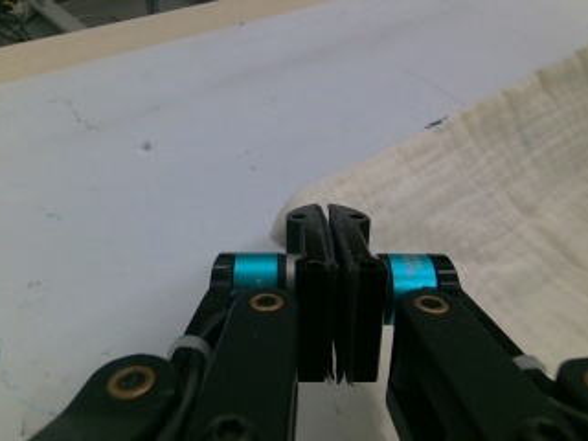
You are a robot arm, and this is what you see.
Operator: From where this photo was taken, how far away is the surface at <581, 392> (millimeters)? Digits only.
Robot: 54
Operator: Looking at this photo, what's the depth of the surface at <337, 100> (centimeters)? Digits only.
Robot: 26.1
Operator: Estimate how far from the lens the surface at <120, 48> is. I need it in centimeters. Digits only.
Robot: 27.1
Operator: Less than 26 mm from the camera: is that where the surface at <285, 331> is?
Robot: no
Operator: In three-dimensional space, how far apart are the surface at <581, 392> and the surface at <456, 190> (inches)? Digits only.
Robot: 5.7
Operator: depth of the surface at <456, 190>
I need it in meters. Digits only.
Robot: 0.188
